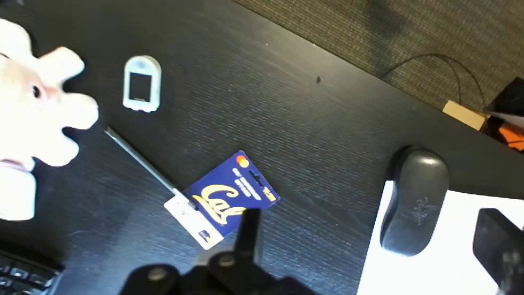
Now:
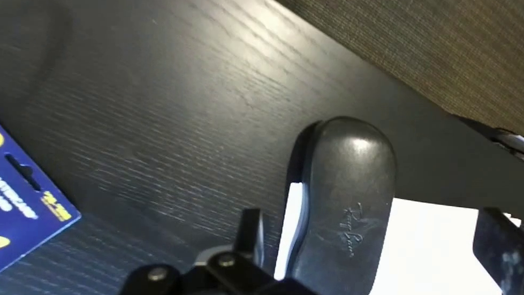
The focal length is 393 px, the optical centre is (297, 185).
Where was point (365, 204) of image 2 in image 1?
[429, 198]
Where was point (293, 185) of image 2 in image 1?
[387, 182]
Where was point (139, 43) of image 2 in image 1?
[311, 112]
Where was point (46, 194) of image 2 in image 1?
[265, 188]
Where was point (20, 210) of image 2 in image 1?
[253, 196]
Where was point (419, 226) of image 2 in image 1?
[464, 204]
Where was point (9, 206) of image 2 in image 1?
[249, 194]
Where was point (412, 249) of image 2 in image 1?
[458, 217]
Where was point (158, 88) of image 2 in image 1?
[319, 134]
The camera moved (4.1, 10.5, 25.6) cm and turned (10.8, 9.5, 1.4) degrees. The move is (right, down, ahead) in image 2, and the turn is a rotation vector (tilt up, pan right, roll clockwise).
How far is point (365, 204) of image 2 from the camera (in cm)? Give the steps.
Match in image 1: (429, 198)
Lens distortion: small
With the camera's turn undone = (429, 198) rotated by (-10.8, -9.5, -1.4) degrees = (363, 269)
Shift in y = 269 − 204 = 65 px
Pixels from centre = 269 − 185 = 84 px
Depth = (focal length × move down − pixels from centre × move ahead) / shift = (393 × 10.5 − 84 × 25.6) / 65 = (4126.5 − 2150.4) / 65 = 1976.1 / 65 = 30.4 cm
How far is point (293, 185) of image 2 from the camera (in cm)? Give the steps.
Match in image 1: (387, 182)
Lens distortion: small
With the camera's turn undone = (387, 182) rotated by (-10.8, -9.5, -1.4) degrees = (322, 255)
Shift in y = 255 − 185 = 70 px
Pixels from centre = 255 − 185 = 70 px
Depth = (focal length × move down − pixels from centre × move ahead) / shift = (393 × 10.5 − 70 × 25.6) / 70 = (4126.5 − 1792) / 70 = 2334.5 / 70 = 33.4 cm
